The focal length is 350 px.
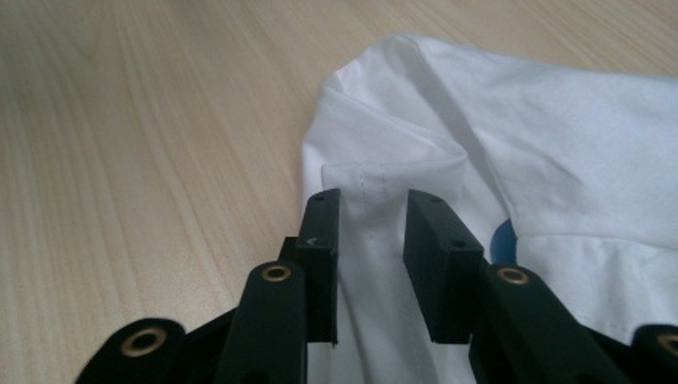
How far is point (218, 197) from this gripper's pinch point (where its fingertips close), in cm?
5.2

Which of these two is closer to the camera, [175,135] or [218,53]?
[175,135]

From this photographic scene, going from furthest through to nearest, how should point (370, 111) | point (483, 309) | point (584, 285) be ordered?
point (370, 111)
point (584, 285)
point (483, 309)

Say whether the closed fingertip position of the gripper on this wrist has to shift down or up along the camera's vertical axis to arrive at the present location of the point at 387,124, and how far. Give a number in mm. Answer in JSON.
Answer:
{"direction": "up", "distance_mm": 29}

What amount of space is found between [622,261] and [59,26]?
23.7 centimetres

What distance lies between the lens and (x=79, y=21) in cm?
16.4

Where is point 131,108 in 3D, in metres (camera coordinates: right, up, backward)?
(-0.084, 0.035, -0.140)

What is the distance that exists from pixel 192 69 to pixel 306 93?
52mm

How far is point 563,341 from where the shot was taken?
2.01 inches

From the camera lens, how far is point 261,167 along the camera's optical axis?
127 millimetres

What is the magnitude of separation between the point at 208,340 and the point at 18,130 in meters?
0.135

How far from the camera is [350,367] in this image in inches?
3.82

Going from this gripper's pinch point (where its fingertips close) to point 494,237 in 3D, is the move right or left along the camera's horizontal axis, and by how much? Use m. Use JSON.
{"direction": "right", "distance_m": 0.036}

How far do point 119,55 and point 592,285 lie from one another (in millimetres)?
195

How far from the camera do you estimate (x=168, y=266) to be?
110 millimetres

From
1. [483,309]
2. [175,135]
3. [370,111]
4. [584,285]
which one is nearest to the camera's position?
[483,309]

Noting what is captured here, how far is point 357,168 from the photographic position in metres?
0.100

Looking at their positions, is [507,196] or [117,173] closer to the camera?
[507,196]

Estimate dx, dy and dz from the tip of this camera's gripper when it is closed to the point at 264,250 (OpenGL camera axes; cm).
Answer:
(-3.3, -1.0, 0.0)

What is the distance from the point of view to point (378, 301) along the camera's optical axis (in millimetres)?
91

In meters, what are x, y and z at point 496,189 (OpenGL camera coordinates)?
(0.046, 0.001, -0.101)

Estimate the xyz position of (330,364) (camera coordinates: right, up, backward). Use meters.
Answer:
(-0.002, -0.048, -0.098)

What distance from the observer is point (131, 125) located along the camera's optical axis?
0.445 ft

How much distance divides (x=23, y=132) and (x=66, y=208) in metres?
0.043

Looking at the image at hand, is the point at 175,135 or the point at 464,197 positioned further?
the point at 175,135

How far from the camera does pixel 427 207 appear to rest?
0.086 metres

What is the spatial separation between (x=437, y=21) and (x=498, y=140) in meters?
0.096
